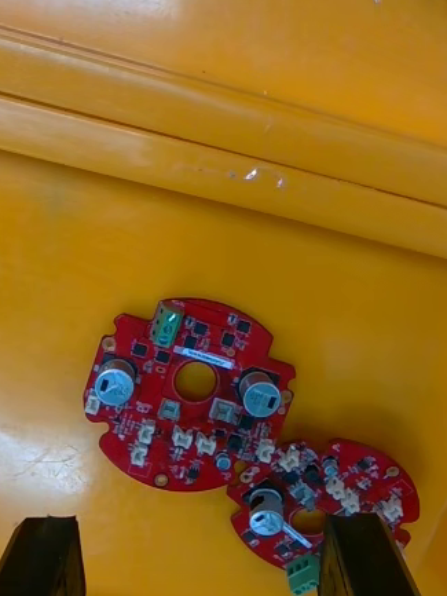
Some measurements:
Compute the depth of the surface at (202,343) in camera coordinates. [mm] Answer in JSON.
Answer: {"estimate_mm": 243}
Compute the depth of the surface at (427,231) in camera coordinates. [mm] Answer in JSON.
Answer: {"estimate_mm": 171}
Compute the depth of the surface at (217,549) in camera coordinates. [mm] Answer in JSON.
Answer: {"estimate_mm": 290}
